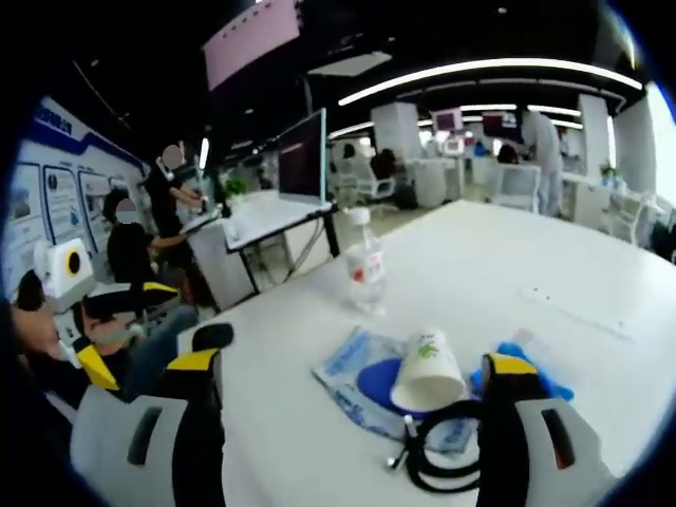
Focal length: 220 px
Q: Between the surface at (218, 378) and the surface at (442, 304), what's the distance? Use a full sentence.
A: The vector from the surface at (218, 378) to the surface at (442, 304) has a length of 14.4 inches.
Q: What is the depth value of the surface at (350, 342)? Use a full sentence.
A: Looking through the camera, the surface at (350, 342) is about 12.0 inches away.
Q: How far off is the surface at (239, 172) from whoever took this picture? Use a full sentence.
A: The z-distance from the camera to the surface at (239, 172) is 173.5 inches.
